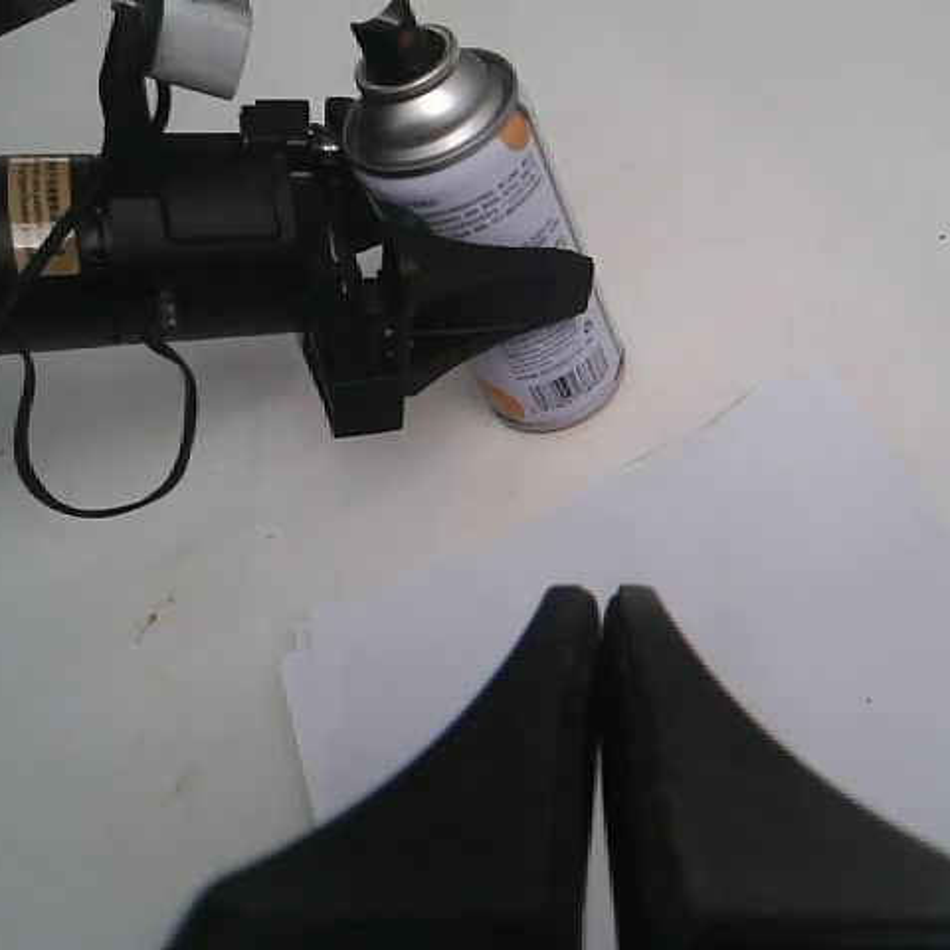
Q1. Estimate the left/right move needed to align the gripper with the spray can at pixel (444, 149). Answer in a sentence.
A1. The lateral shift required before the jaws line up with the spray can at pixel (444, 149) is 1.5 inches to the left.

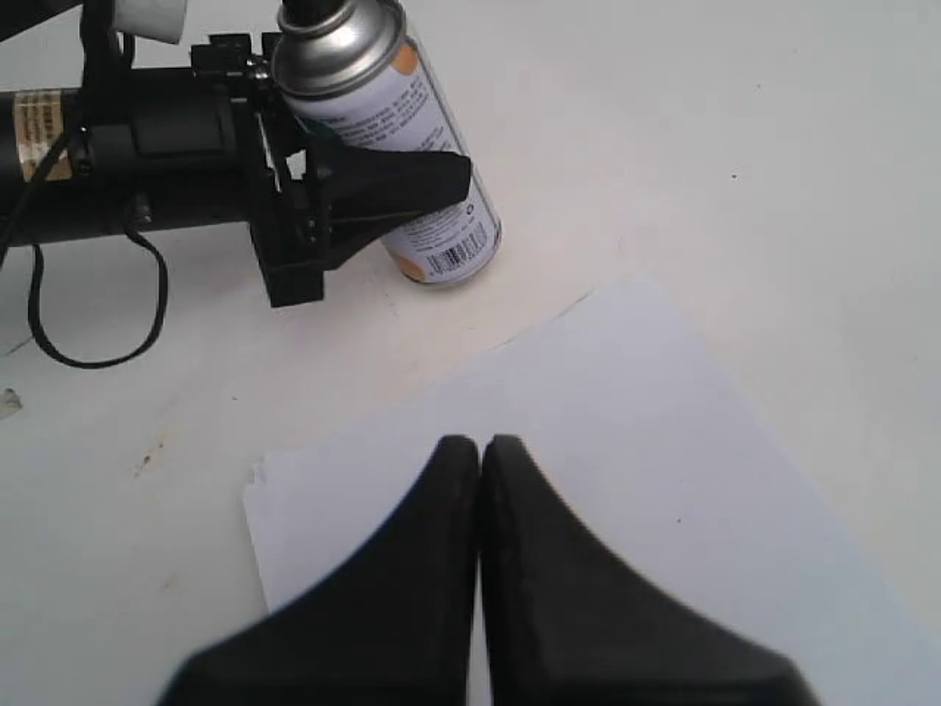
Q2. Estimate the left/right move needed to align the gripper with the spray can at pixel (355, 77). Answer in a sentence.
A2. The lateral shift required before the jaws line up with the spray can at pixel (355, 77) is 1.6 inches to the left.

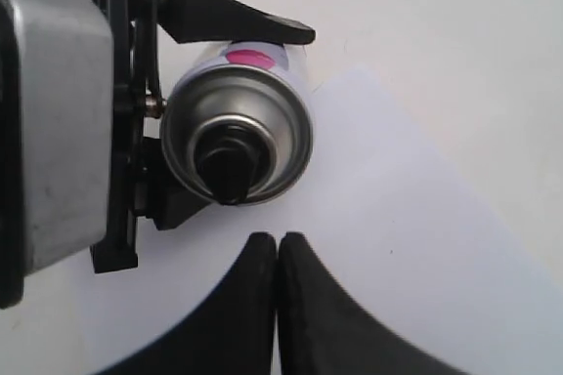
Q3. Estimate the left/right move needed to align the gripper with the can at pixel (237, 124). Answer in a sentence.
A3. The lateral shift required before the jaws line up with the can at pixel (237, 124) is 0.5 inches to the left.

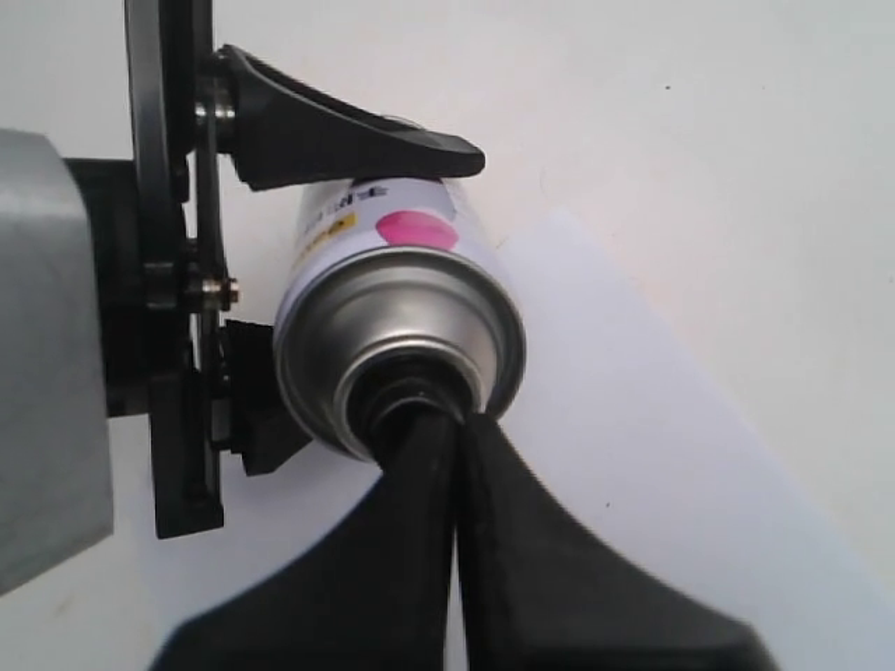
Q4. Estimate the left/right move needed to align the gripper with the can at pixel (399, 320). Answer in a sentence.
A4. The lateral shift required before the jaws line up with the can at pixel (399, 320) is 0.4 inches to the left.

